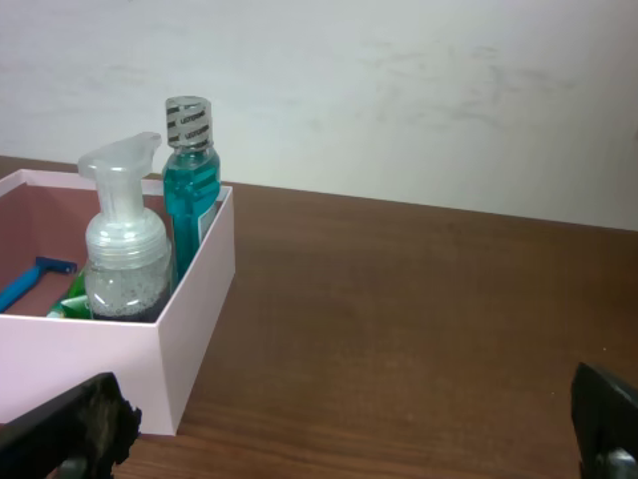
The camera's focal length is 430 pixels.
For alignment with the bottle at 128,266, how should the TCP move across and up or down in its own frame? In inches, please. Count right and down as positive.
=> -4.3, 1.6
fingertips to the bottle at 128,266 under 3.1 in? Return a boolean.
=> false
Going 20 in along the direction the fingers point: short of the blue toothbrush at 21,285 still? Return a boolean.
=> false
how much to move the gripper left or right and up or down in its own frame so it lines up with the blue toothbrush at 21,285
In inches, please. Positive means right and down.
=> -10.6, 4.7
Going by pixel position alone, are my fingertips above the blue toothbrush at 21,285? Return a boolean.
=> false
